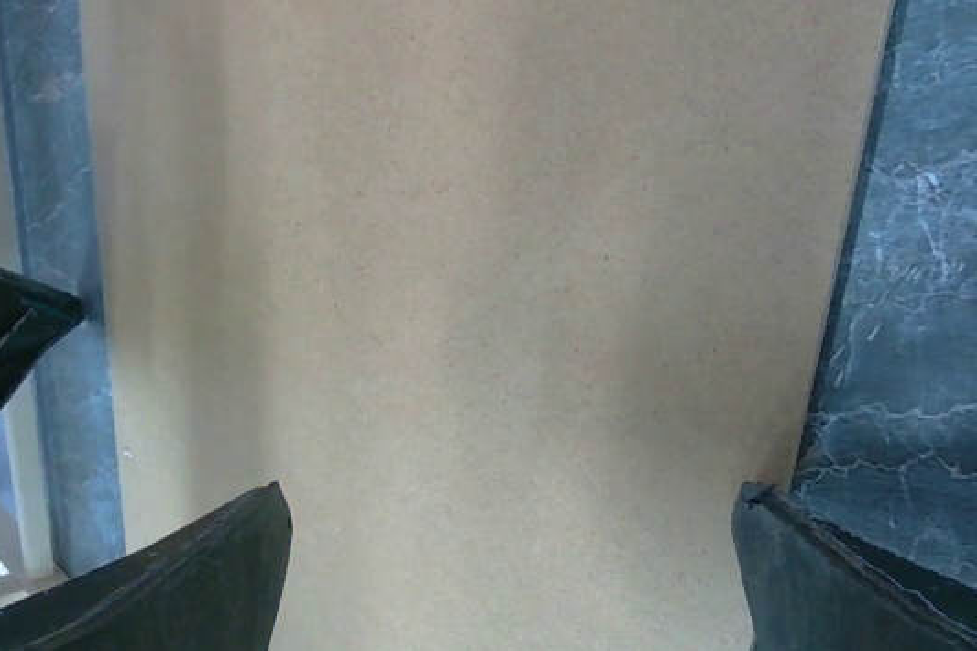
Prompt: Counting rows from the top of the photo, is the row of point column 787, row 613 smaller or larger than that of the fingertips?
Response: Larger

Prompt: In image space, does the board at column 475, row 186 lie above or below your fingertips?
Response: Above

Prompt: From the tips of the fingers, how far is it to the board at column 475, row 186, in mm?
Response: Roughly 83 mm

